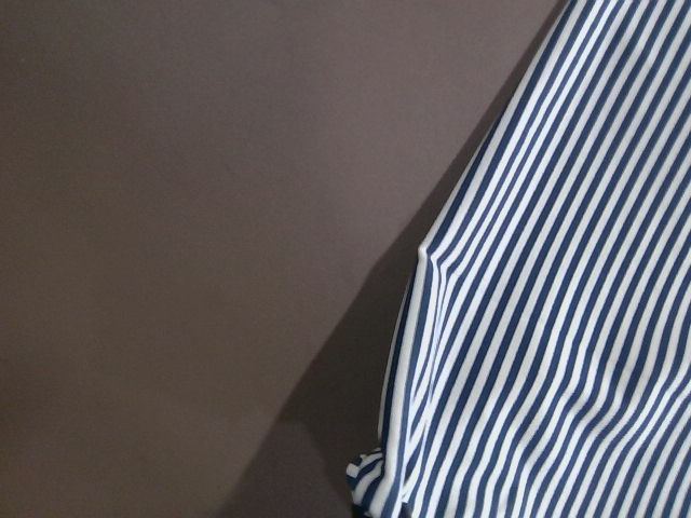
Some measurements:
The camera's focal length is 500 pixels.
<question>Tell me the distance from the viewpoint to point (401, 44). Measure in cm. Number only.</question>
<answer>19.6</answer>
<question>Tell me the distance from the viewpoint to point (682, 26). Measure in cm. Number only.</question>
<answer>20.4</answer>
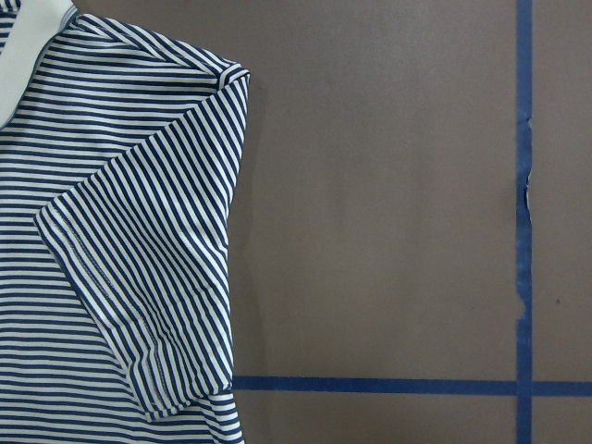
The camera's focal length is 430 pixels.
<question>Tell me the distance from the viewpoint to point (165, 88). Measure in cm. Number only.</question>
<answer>29.4</answer>
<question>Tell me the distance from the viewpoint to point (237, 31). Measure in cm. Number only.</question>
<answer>29.8</answer>
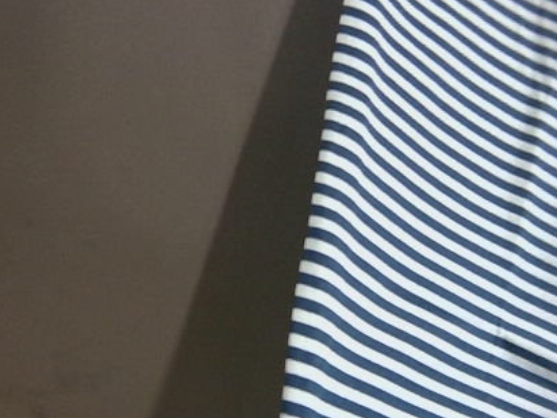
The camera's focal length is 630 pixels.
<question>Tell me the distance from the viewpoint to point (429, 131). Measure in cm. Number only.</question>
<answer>22.3</answer>
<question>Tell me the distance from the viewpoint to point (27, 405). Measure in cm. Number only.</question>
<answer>20.6</answer>
